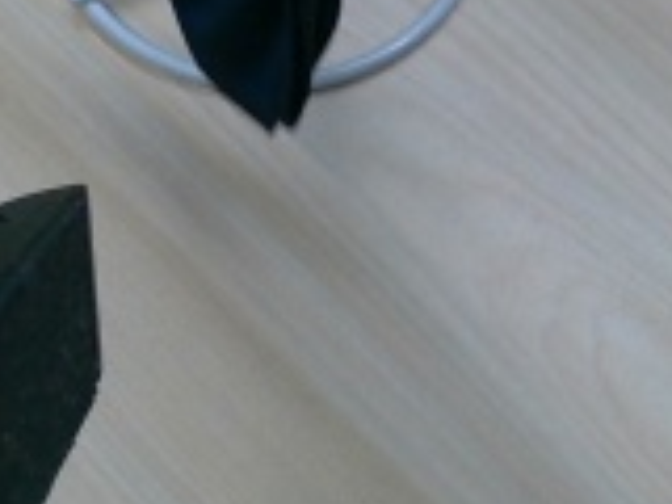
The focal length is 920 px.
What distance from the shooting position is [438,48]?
0.272 m

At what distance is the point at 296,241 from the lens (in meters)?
0.254

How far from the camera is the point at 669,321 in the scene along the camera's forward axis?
25.5 centimetres

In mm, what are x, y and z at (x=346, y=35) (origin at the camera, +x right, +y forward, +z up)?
(3, 271, 65)

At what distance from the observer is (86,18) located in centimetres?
26.6

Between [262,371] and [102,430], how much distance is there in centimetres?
4.3

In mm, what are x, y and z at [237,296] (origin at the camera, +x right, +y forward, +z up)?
(-27, 249, -12)

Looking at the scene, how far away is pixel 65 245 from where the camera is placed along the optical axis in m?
0.087

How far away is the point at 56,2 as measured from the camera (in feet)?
0.876

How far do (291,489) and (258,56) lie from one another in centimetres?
11.2

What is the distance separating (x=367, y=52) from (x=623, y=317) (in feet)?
0.347

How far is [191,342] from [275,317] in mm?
23

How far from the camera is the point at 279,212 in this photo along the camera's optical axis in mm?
256

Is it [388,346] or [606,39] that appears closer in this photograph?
[388,346]

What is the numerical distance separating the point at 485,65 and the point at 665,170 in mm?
61

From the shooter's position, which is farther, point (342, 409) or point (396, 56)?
point (396, 56)

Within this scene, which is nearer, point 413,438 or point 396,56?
point 413,438

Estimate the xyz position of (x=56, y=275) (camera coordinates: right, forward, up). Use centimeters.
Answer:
(-2.6, 8.6, -0.2)

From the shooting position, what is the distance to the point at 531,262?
257mm

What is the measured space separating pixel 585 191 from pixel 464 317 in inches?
2.06

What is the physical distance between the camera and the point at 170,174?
0.841 feet
